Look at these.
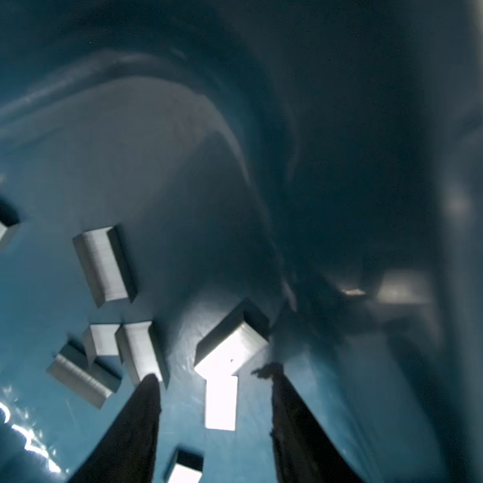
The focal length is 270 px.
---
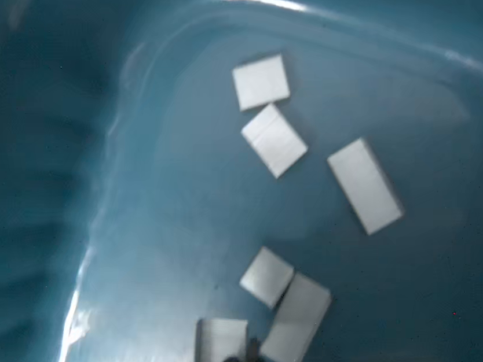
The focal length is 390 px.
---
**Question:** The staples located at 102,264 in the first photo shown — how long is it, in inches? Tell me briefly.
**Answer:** 1.0 in.

